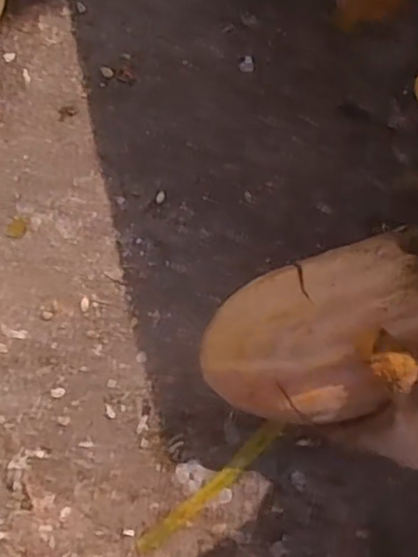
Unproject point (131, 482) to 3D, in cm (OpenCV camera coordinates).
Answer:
(-6.3, 16.7, 55.7)

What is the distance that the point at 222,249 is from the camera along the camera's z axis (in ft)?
1.861

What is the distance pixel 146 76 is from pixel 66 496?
1.259 ft

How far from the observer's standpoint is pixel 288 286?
1.575 feet

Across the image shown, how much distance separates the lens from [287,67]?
581 mm

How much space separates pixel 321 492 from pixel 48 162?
1.261ft

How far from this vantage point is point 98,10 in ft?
1.934

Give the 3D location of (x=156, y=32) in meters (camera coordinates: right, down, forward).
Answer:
(-0.054, -0.247, 0.587)

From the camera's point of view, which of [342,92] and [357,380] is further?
[342,92]

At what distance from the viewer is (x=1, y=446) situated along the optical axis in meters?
0.571

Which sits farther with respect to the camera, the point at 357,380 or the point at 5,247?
the point at 5,247

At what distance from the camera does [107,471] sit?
22.06 inches

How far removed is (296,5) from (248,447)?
0.428 metres

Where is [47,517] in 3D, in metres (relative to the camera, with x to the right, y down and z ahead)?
(-0.132, 0.194, 0.562)

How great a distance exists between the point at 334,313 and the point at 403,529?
0.687ft

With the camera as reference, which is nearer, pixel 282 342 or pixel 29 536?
pixel 282 342

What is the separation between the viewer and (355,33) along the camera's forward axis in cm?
58.3

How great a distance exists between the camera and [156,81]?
1.918 ft

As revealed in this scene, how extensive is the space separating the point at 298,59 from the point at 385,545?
17.46 inches

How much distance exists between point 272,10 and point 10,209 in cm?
32.4

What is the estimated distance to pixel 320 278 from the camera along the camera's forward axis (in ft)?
1.564
